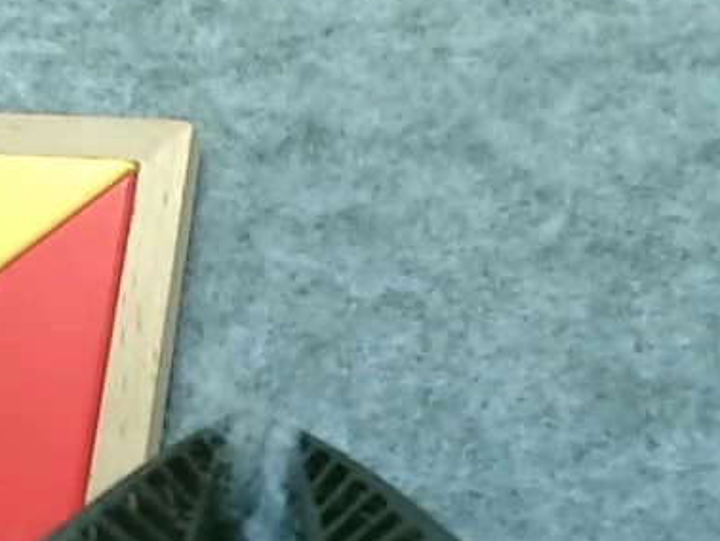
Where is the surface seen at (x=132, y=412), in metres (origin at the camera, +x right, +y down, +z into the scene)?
(-0.040, 0.025, 0.148)

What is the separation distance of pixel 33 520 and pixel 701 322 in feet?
0.408

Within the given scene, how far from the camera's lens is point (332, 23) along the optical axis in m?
0.185

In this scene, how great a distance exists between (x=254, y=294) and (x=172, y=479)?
0.056m

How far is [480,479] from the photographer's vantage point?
15.4 cm

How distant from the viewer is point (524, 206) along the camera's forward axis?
0.560 ft

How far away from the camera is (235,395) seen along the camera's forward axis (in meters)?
0.158

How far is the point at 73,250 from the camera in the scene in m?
0.158

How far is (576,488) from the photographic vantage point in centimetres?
15.3

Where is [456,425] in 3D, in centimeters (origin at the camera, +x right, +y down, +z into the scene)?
(1.7, 2.8, 15.6)

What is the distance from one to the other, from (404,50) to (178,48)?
0.048 meters

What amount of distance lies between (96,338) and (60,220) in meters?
0.025

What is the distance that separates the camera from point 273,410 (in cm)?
15.7

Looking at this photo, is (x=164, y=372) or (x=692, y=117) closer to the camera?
(x=164, y=372)

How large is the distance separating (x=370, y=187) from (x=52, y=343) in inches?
2.66

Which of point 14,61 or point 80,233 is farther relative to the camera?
point 14,61

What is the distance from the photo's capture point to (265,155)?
0.571ft

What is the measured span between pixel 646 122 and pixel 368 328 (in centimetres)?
7.1

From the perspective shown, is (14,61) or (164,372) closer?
(164,372)

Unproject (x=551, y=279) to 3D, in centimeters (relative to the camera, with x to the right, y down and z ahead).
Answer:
(3.6, 0.2, 16.6)

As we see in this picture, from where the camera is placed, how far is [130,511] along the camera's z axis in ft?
0.346
